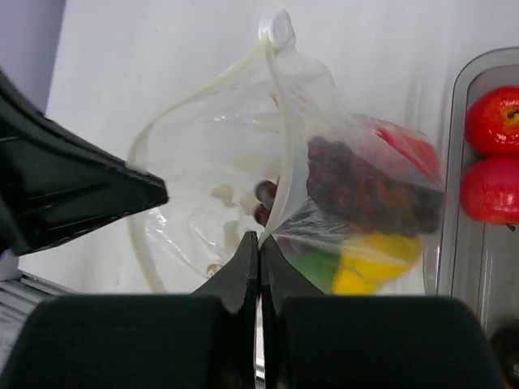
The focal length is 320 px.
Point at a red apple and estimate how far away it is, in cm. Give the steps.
Location: (492, 117)
Edges: (491, 91), (491, 155)
Size in the image = 155 - 91 = 64 px
Physical size ≈ 6.7 cm
Distance = focal length * physical size / size in the image = 320 * 6.7 / 64 = 33.5 cm
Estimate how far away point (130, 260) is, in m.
0.568
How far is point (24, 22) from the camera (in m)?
0.655
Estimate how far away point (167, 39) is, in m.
0.575
